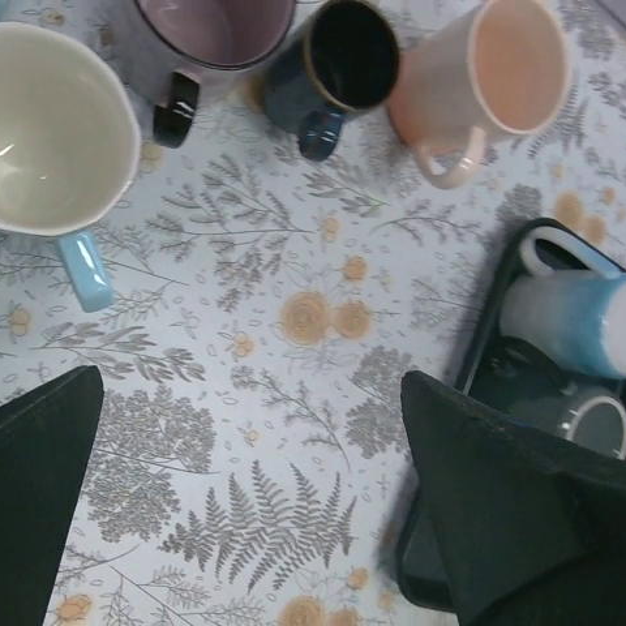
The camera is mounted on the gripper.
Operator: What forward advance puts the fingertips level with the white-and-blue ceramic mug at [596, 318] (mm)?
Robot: 157
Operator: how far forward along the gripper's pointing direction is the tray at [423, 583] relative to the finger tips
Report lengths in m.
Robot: 0.022
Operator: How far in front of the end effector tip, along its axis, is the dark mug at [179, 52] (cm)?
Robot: 17.2
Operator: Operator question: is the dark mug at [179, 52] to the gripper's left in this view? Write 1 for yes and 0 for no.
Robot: 1
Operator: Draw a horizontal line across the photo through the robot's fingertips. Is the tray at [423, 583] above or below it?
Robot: below
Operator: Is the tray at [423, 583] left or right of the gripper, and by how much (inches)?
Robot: 5.7 to the right
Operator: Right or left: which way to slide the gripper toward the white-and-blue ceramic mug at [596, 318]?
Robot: right
